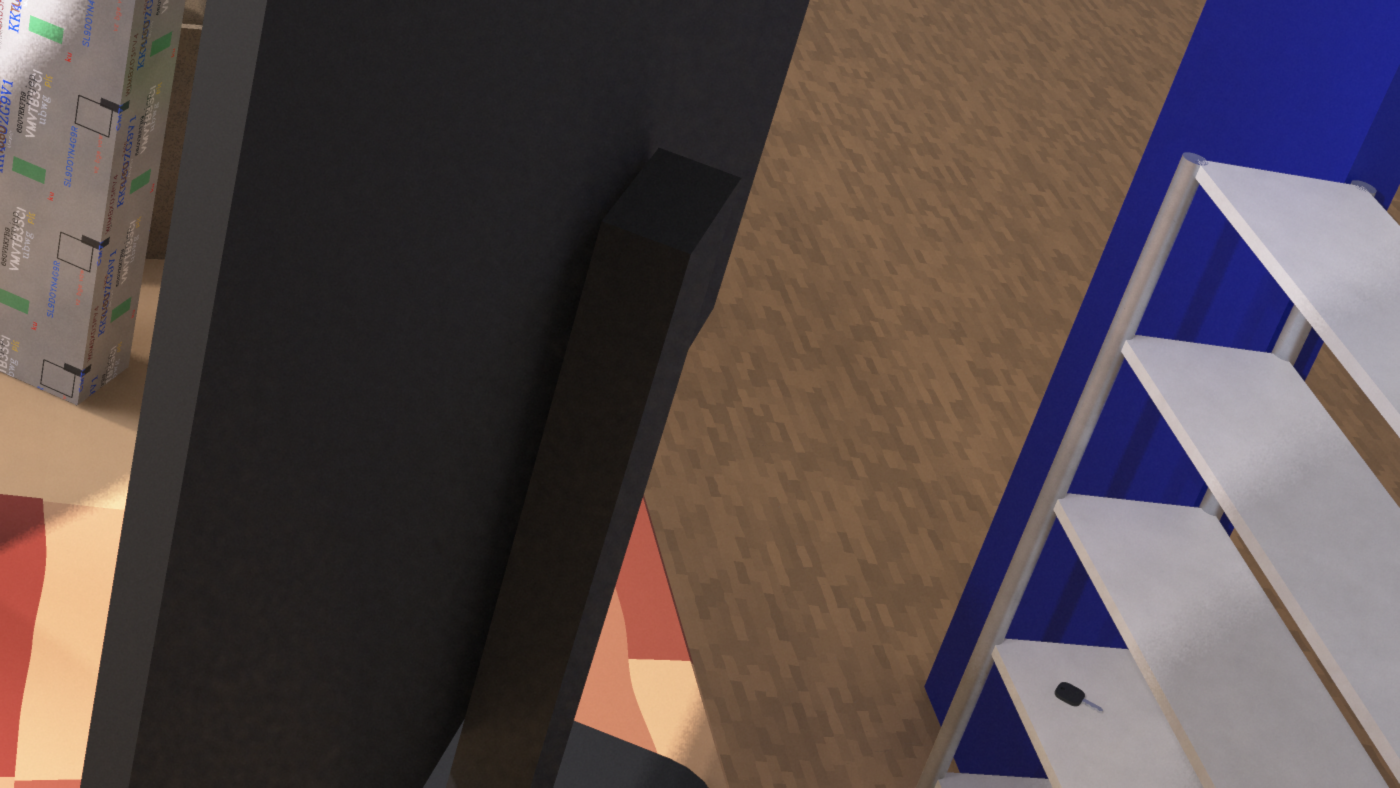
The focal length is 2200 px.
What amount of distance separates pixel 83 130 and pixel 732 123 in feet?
0.886

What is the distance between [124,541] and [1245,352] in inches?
65.44

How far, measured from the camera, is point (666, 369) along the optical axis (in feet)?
2.012

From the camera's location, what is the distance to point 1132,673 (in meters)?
2.041

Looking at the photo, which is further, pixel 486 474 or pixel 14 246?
pixel 14 246

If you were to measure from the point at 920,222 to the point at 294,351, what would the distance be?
327.3cm

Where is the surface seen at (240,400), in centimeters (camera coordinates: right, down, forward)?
(-6.9, 0.1, 33.2)

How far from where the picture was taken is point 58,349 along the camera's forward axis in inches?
36.04

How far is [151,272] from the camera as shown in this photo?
103.0 centimetres

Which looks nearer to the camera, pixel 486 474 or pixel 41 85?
pixel 486 474

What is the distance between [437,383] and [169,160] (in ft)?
1.947

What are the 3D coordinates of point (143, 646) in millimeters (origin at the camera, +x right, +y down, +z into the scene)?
(-85, 38, 335)

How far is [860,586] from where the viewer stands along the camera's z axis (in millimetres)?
2665

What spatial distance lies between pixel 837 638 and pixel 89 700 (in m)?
1.830

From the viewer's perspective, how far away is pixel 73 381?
920 mm

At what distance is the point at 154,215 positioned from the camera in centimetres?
102.7

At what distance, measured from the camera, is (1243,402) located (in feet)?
5.946

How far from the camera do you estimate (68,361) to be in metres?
0.917

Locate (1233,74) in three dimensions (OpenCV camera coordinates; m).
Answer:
(0.490, -0.294, 2.026)

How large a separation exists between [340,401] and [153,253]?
0.681m
